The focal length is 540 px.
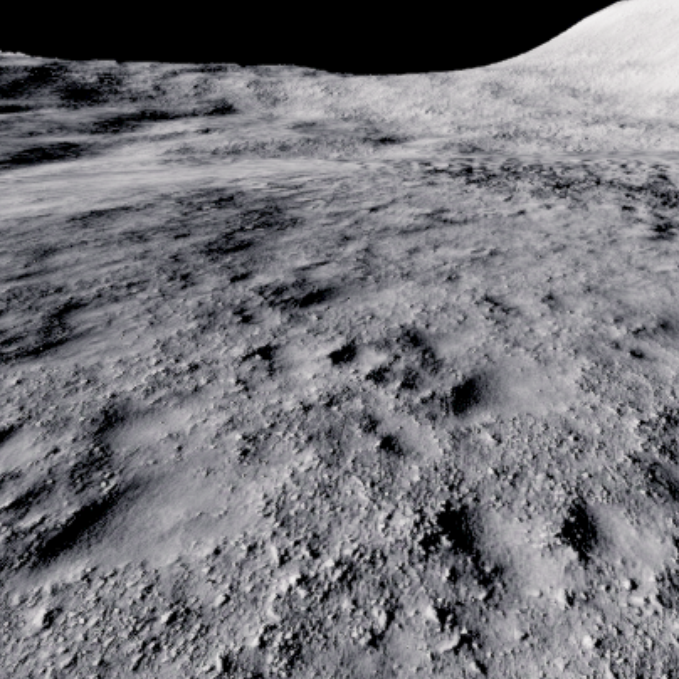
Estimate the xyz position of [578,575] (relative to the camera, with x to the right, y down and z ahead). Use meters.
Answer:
(1.80, 1.77, 3.70)

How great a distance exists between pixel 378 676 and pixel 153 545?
212 cm

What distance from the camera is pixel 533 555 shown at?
3.92m

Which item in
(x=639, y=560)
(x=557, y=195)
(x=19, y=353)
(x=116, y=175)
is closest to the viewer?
(x=639, y=560)

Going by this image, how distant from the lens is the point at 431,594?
12.0 feet

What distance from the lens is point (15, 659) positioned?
341cm

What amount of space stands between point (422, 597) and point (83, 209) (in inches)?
695

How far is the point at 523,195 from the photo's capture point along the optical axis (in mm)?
20160

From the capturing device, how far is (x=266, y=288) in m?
10.2

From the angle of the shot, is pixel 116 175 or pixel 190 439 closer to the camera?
pixel 190 439

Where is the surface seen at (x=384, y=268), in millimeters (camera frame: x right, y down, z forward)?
(973, -1424, 11351)

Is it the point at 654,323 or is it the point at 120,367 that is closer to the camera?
the point at 120,367

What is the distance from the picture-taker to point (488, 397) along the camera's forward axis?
622 centimetres

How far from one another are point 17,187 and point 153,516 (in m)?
23.8

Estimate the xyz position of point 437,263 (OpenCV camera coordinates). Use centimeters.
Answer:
(215, -158, 1162)

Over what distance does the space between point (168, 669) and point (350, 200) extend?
689 inches

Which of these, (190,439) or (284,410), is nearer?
(190,439)

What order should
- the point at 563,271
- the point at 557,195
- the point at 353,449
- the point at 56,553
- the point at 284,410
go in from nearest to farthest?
the point at 56,553, the point at 353,449, the point at 284,410, the point at 563,271, the point at 557,195

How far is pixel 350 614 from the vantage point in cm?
354

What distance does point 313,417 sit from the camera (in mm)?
5965

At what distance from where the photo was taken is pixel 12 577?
4.07 m

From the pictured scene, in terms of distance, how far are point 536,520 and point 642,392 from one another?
2920mm

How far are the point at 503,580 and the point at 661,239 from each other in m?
12.7
